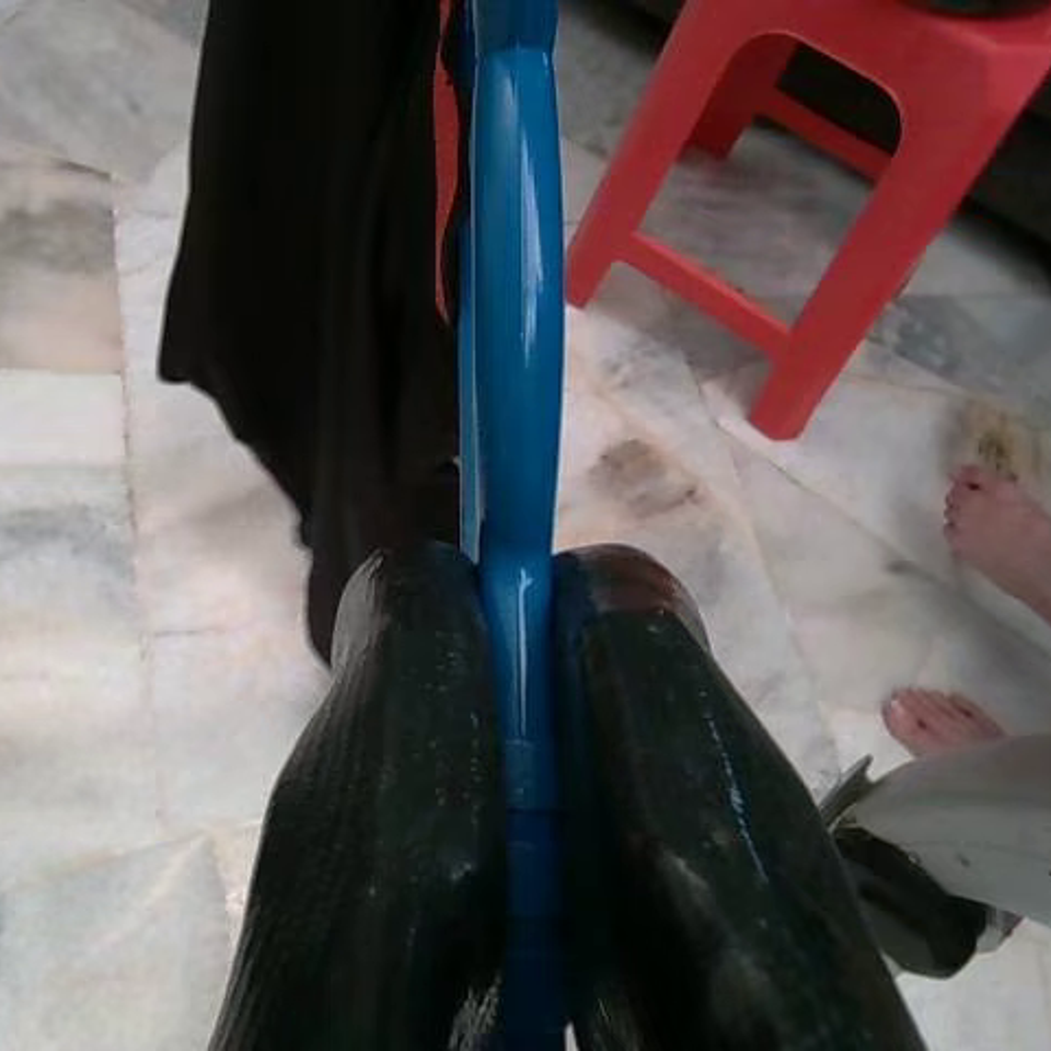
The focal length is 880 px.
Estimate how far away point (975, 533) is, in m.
0.86
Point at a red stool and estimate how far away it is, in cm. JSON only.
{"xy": [964, 110], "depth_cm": 69.9}
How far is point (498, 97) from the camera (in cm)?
8.8
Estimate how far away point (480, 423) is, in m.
0.08
